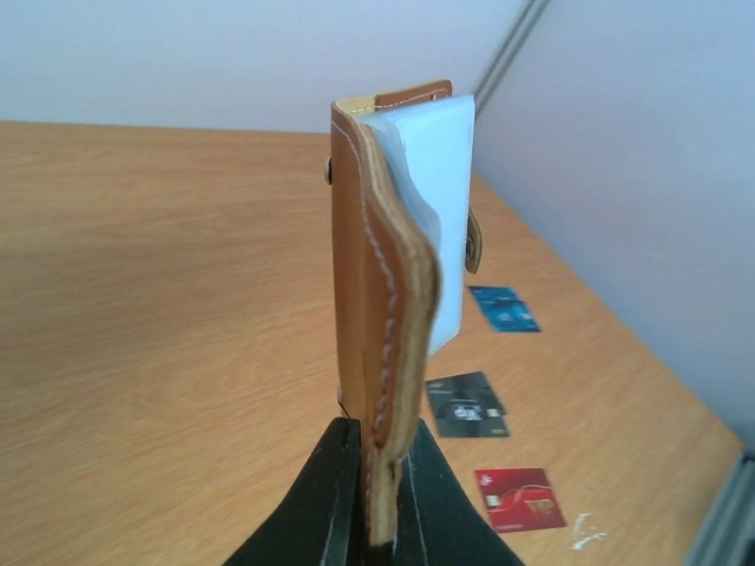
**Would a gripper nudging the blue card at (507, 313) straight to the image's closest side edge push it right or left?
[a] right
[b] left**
[a]

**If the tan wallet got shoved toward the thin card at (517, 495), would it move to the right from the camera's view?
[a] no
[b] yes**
[b]

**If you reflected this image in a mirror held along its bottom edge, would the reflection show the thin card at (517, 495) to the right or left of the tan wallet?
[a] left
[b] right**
[b]

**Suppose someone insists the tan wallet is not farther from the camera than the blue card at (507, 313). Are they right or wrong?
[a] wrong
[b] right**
[b]

